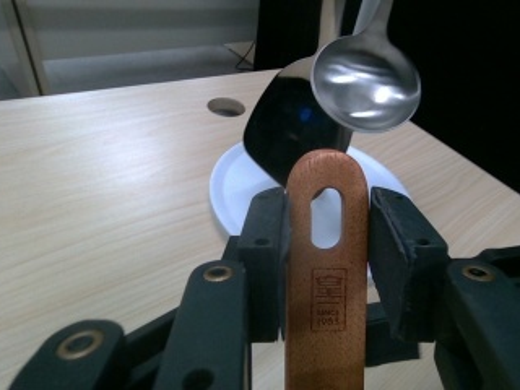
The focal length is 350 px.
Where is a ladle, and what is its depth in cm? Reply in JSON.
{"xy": [364, 77], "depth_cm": 21.5}
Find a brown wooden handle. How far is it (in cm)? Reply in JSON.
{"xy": [325, 272], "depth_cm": 8.9}
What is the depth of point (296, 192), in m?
0.091
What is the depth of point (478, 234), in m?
0.367
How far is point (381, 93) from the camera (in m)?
0.214
